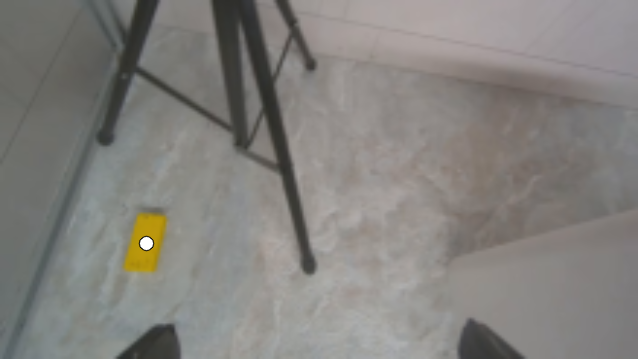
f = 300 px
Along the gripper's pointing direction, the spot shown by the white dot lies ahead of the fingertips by 0.21 m.
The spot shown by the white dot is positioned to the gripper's left.
